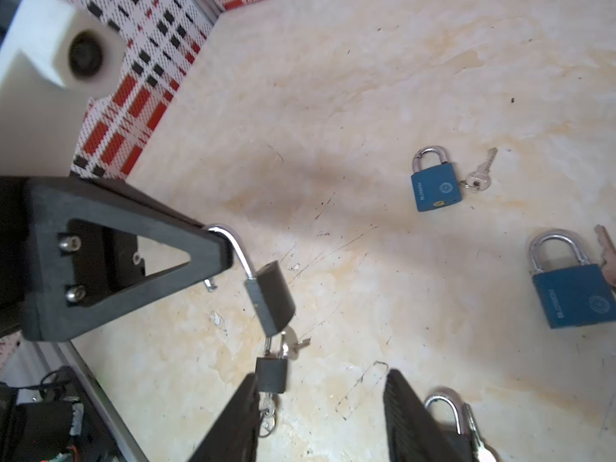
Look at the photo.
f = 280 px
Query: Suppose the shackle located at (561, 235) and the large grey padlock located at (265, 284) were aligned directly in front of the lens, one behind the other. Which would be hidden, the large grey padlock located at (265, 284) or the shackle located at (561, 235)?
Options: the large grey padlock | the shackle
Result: the shackle
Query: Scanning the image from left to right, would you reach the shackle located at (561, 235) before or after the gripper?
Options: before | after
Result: after
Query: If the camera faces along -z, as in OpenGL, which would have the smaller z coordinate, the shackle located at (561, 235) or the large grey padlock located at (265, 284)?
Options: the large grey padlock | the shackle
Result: the shackle
